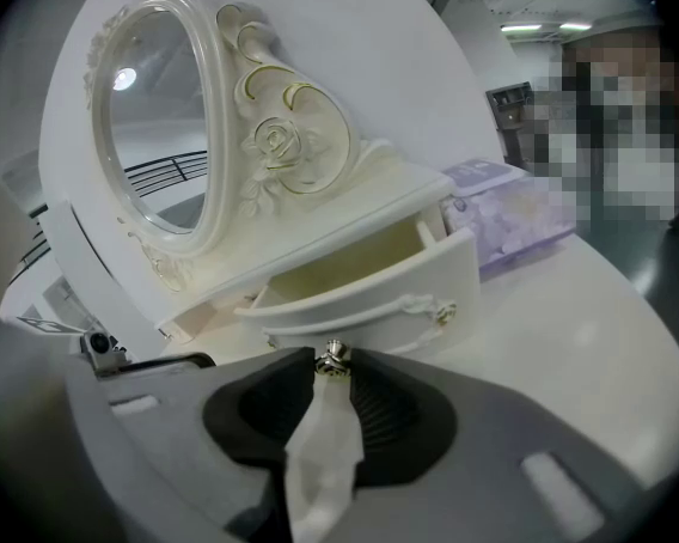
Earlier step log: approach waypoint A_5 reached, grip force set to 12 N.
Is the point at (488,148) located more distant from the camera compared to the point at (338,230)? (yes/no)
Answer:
Yes.
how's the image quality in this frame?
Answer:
It's a bit soft with strong fisheye distortion, dark corners and a pixelated patch at the upper right.
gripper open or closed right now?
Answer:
closed, or nearly so
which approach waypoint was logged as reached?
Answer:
A_5
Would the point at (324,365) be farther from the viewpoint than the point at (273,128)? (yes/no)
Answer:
No.
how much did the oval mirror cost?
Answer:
can't tell from the photo
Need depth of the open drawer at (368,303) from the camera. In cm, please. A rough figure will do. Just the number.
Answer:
10
